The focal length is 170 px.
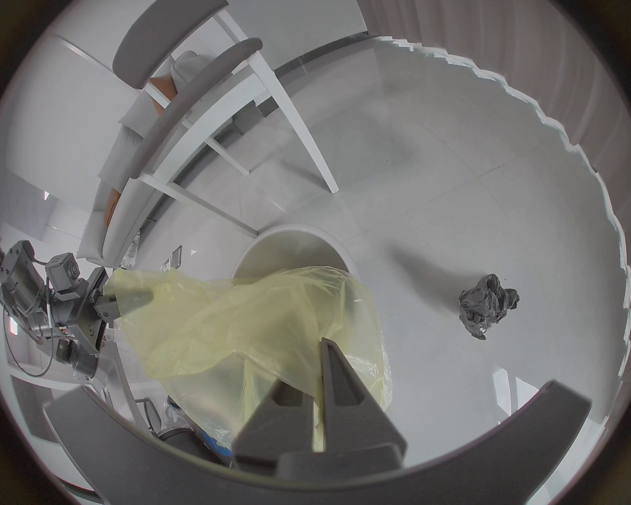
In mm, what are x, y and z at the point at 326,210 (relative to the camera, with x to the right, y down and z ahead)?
(34, -136, 522)

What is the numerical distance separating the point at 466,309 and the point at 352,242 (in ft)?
1.026

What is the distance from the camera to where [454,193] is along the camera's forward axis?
1.227ft

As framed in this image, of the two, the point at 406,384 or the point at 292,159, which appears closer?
the point at 406,384

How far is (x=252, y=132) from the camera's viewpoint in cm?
90.5

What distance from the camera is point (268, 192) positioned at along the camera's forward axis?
657 millimetres

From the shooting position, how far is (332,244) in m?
0.216

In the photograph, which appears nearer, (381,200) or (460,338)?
(460,338)

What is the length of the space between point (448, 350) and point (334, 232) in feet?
1.393

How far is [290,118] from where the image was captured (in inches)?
11.07

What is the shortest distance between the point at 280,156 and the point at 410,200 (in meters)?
0.583

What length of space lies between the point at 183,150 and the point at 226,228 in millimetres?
489

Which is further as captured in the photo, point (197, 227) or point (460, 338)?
point (197, 227)

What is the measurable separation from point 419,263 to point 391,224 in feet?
0.412

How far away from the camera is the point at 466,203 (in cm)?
35.4

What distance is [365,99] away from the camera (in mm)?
610

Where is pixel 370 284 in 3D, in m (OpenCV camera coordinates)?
(0.137, 0.077, 0.413)

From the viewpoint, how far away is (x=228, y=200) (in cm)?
77.0

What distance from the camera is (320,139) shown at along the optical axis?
630 millimetres

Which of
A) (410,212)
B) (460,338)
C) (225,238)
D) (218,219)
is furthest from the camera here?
(225,238)

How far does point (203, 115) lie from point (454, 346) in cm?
70.1

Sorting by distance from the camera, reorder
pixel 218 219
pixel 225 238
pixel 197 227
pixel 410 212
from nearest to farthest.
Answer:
pixel 410 212, pixel 218 219, pixel 225 238, pixel 197 227

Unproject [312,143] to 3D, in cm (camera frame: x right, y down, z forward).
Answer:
(-0.7, -25.4, 34.9)
